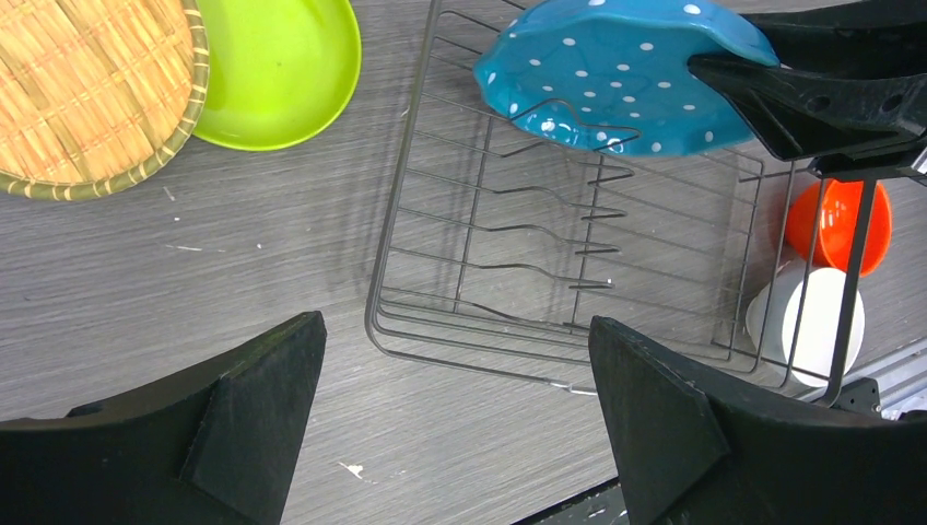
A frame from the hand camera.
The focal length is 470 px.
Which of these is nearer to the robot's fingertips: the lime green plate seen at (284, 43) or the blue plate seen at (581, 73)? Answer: The blue plate.
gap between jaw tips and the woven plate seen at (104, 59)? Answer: 0.297m.
